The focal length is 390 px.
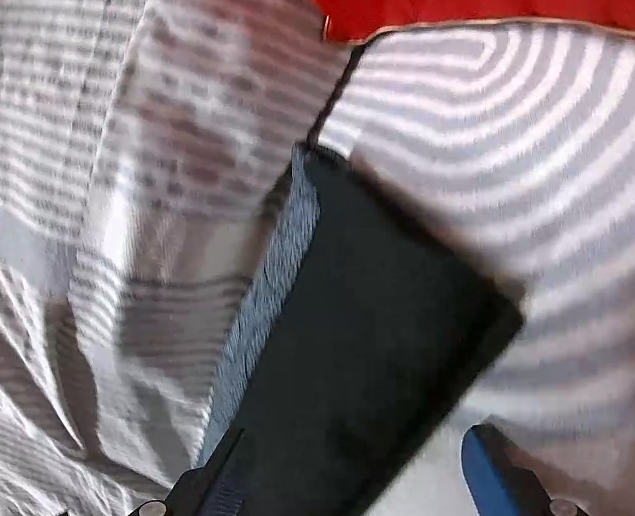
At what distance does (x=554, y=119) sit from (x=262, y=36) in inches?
7.93

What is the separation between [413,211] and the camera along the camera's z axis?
0.522ft

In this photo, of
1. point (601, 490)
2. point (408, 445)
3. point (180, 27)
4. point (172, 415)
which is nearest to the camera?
point (601, 490)

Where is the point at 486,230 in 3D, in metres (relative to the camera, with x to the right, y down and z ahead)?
(0.056, -0.011, 0.121)

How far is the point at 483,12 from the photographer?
133mm

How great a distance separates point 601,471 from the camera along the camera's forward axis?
6.6cm

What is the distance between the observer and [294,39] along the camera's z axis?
24.4 cm

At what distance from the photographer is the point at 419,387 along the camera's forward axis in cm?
12.4

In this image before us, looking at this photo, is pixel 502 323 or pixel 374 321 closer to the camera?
pixel 502 323

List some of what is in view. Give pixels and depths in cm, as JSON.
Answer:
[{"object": "pants", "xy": [365, 345], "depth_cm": 14.6}]

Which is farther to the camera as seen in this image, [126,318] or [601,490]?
[126,318]

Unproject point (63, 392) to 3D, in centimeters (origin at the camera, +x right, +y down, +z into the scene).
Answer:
(-27.8, 12.6, 33.2)

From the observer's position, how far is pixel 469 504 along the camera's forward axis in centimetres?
9.6

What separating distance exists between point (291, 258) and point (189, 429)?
12.46 inches

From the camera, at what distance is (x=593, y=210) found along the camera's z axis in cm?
8.8

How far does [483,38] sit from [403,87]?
55 millimetres

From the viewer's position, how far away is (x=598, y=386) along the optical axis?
0.074 metres

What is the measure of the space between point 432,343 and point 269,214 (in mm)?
215
